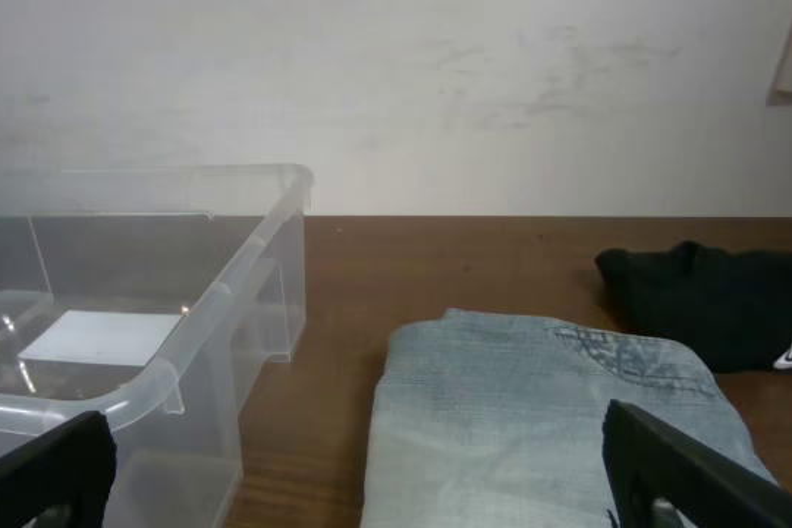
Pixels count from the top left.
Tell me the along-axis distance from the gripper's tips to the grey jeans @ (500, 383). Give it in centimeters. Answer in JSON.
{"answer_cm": 15}
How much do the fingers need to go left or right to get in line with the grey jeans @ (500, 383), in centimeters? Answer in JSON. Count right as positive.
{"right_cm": 9}
